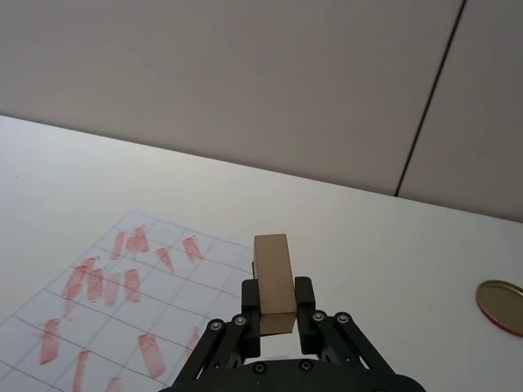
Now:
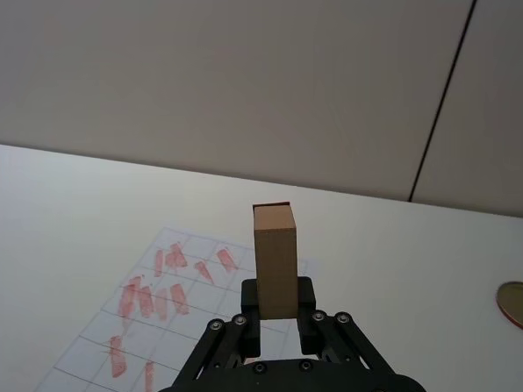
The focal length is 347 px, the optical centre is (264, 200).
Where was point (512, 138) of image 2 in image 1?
[504, 133]
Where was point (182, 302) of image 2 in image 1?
[134, 288]
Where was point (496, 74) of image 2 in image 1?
[487, 60]
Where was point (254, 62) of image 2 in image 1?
[234, 41]
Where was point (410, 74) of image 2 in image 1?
[396, 57]
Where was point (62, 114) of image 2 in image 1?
[39, 92]
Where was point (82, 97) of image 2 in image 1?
[59, 74]
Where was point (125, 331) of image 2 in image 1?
[65, 315]
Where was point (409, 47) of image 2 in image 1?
[396, 28]
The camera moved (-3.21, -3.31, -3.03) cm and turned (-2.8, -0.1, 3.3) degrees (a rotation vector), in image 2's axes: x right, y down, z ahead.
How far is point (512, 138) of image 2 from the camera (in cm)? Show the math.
Same point in image 1: (504, 133)
Lens distortion: small
With the camera's turn undone = (504, 133) rotated by (2.8, 0.1, -3.3) degrees = (503, 101)
Disparity in y = 101 - 138 = -37 px
Pixels from centre = 101 - 200 = -99 px
Depth = (focal length × move down - pixels from centre × move ahead) / disparity = (347 × (-3.31) - (-99) × (-3.03)) / (-37) = (-1148.57 - 299.97) / (-37) = -1448.54 / (-37) = 39.1 cm
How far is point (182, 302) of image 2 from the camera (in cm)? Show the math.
Same point in image 1: (134, 288)
Lens distortion: small
With the camera's turn undone = (134, 288) rotated by (2.8, 0.1, -3.3) degrees = (141, 277)
Disparity in x = 141 - 182 = -41 px
Pixels from centre = 141 - 264 = -123 px
Depth = (focal length × move right - pixels from centre × move ahead) / disparity = (347 × (-3.21) - (-123) × (-3.03)) / (-41) = (-1113.87 - 372.69) / (-41) = -1486.56 / (-41) = 36.3 cm
